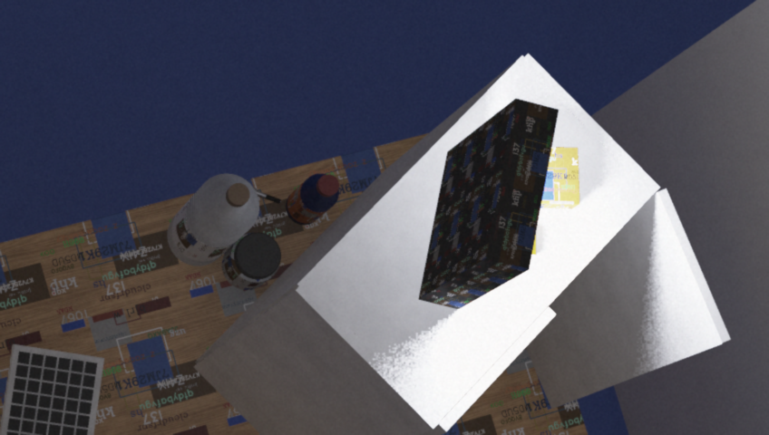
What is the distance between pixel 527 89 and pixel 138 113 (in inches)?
53.14

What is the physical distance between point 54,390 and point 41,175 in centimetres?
76.9

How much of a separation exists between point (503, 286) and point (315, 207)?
61.0cm

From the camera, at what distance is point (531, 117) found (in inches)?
114.06

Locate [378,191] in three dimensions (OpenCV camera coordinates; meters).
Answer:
(-0.008, -0.033, 3.385)

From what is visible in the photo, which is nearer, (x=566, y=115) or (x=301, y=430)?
(x=566, y=115)

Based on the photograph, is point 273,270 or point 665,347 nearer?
point 665,347

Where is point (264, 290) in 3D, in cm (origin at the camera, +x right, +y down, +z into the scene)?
(-17.4, 10.6, 378.5)

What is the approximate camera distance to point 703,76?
3874 millimetres

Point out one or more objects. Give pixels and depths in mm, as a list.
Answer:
- jar [251,261]: 3690 mm

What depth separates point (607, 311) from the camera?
11.538 ft

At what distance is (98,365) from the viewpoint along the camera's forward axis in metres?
3.691

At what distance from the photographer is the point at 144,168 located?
4407 mm

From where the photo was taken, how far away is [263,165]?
4.459 metres

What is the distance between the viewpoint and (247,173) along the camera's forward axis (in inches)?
175.16

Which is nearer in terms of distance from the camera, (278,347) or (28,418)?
(278,347)

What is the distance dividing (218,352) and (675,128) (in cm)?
86.8

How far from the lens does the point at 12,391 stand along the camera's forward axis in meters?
3.654
